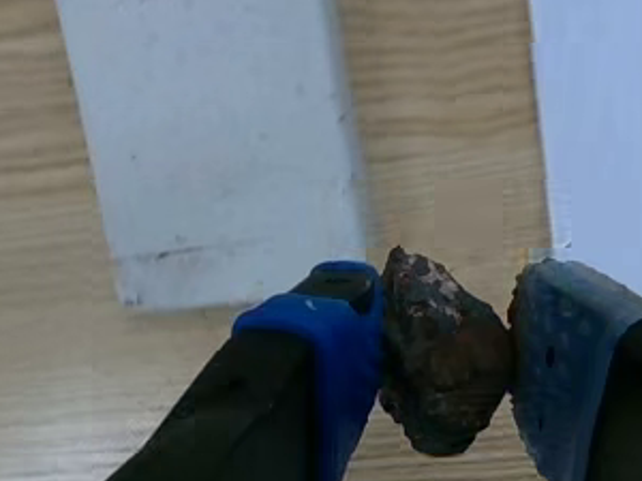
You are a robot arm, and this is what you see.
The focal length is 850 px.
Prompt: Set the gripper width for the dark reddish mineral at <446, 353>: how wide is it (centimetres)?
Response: The estimated width of the dark reddish mineral at <446, 353> is 2.1 centimetres.

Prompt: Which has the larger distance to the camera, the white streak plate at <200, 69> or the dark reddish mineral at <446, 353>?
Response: In this photo, of the white streak plate at <200, 69> and the dark reddish mineral at <446, 353>, the more distant one is the white streak plate.

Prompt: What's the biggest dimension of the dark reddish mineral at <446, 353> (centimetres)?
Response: At full length, the dark reddish mineral at <446, 353> measures close to 3.2 centimetres.

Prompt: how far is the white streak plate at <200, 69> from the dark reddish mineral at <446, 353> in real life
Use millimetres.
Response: The dark reddish mineral at <446, 353> and the white streak plate at <200, 69> are 92 millimetres apart.

